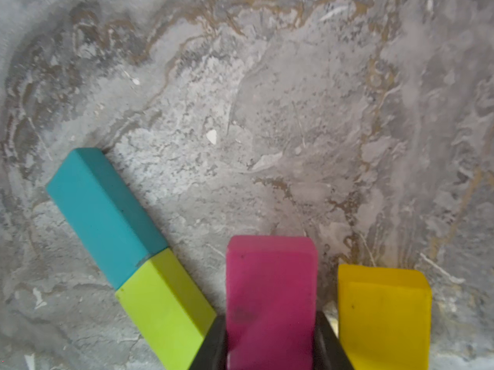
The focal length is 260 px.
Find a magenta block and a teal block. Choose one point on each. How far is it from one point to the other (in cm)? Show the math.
Magenta block: pixel (272, 264), depth ≈ 7.9 cm
Teal block: pixel (120, 236), depth ≈ 11.9 cm
Difference in the image plane ≈ 7.0 cm
Depth difference = 11.9 - 7.9 = 4.0 cm
Total distance = sqrt(difference in the image plane^2 + depth difference^2) = sqrt(7.0^2 + 4.0^2) = 8.1 cm
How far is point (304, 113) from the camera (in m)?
0.10
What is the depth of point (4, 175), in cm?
15.8
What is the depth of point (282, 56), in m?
0.10
